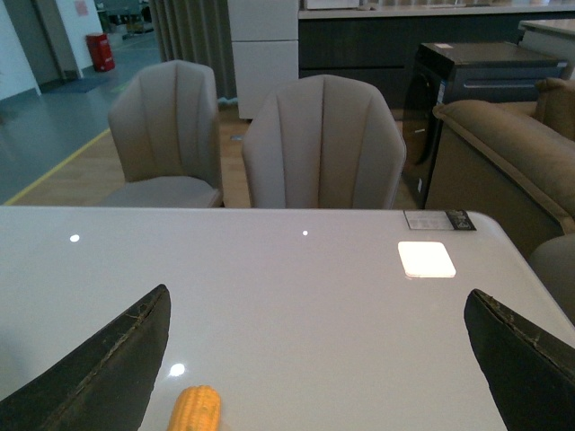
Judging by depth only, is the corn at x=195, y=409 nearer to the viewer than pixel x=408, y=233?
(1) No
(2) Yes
(2) Yes
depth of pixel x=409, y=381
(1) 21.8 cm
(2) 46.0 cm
(2) 46.0 cm
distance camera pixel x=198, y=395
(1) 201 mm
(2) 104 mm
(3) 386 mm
(3) 386 mm
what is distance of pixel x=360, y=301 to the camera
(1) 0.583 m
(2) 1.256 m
(1) 0.583 m
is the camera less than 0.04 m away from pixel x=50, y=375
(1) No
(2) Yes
(1) No
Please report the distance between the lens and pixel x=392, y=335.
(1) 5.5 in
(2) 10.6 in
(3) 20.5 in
(3) 20.5 in
